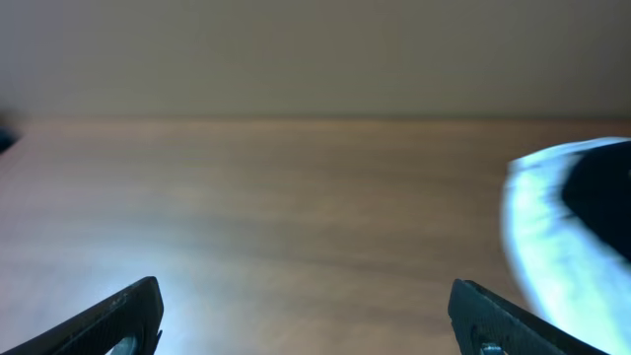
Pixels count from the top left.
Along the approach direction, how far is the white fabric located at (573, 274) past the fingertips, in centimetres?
16.3 cm
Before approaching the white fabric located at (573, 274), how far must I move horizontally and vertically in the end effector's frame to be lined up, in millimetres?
right: 245 mm / down: 137 mm
